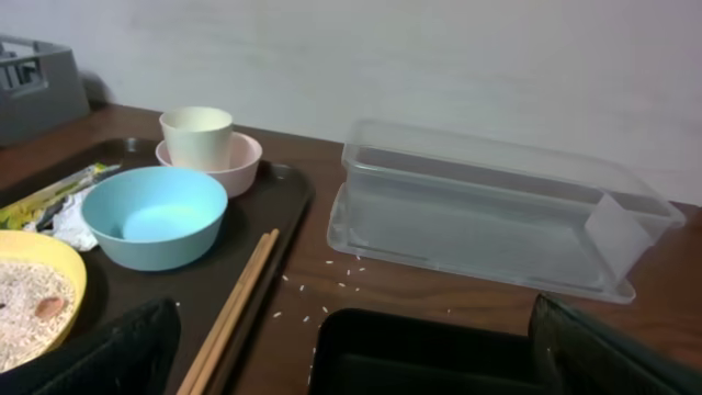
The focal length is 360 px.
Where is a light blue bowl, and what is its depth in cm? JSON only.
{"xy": [155, 207], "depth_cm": 36.1}
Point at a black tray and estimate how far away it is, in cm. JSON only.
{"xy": [269, 207], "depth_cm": 41.8}
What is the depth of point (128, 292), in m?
0.29
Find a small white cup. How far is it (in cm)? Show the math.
Pixel: (191, 146)
Endpoints: (165, 138), (229, 138)
Apparent size = 229 − 165 = 64 px
Physical size ≈ 6.5 cm
Distance = focal length × physical size ÷ apparent size = 360 × 6.5 ÷ 64 = 36.6 cm
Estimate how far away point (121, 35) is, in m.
0.58
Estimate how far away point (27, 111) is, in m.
0.48
